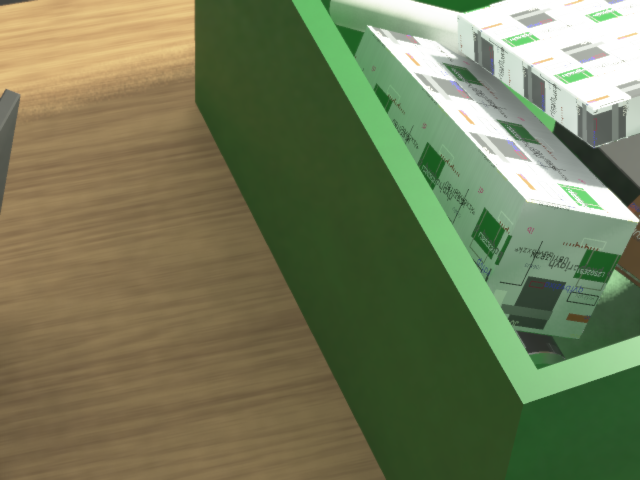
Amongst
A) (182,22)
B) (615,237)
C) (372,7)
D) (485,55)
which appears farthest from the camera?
(182,22)

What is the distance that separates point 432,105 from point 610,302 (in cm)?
21.2

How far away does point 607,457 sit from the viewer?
0.85m

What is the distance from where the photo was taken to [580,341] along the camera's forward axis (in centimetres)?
106.7

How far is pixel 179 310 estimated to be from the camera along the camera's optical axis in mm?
1071

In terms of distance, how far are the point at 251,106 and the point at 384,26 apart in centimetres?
9.1

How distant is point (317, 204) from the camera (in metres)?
0.98

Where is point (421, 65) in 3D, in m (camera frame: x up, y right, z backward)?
(0.094, 0.054, -0.984)

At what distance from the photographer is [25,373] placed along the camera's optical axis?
1038 mm

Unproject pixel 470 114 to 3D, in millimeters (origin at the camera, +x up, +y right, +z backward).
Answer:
(64, 77, -941)

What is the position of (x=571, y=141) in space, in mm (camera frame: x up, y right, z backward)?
(62, 158, -1154)

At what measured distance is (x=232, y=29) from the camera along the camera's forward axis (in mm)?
1041

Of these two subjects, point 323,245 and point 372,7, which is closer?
point 323,245

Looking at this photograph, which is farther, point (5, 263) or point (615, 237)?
point (5, 263)

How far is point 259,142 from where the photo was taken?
3.462 ft

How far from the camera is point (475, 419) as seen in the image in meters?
0.84

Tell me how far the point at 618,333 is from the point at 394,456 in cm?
17.5

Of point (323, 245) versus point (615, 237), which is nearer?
point (615, 237)

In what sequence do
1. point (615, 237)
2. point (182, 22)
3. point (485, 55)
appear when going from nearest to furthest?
point (615, 237) < point (485, 55) < point (182, 22)

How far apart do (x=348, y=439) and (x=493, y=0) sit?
0.33 meters

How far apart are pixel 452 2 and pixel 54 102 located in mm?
262

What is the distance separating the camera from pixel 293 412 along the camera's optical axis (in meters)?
1.03

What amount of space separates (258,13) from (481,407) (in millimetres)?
272
